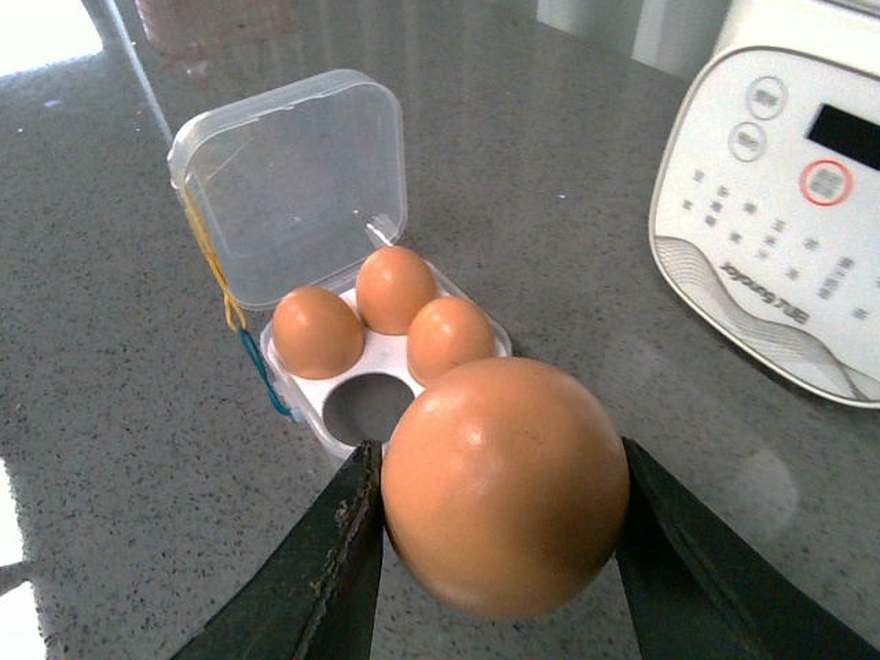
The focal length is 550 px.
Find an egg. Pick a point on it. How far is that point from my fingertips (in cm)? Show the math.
Where the fingertips would meet: at (484, 459), depth ≈ 10.0 cm
Egg: at (505, 470), depth ≈ 7.6 cm
Ahead = object depth − fingertip depth = 7.6 − 10.0 = -2.4 cm
Right of the fingertips ≈ 0.1 cm
Down from the fingertips ≈ -0.4 cm
Straight-line distance = √(ahead² + right² + down²) = √((-2.4)² + 0.1² + (-0.4)²) = 2.4 cm
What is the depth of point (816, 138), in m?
0.203
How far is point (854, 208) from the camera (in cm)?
20.2
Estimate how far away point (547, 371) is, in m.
0.087
